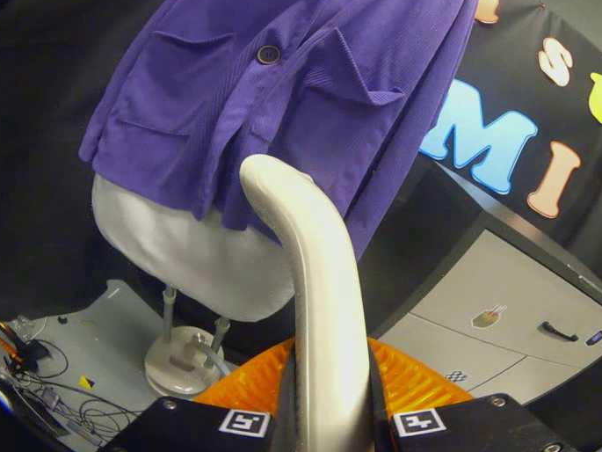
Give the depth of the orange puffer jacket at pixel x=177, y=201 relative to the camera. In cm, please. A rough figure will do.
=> No orange puffer jacket in view
depth of the spot at x=532, y=148
In cm, please. A rough figure will do.
=> About 66 centimetres
Does the gap between the lens and the purple button-up jacket at pixel x=288, y=66 exceed 10 centimetres? True or false?
=> True
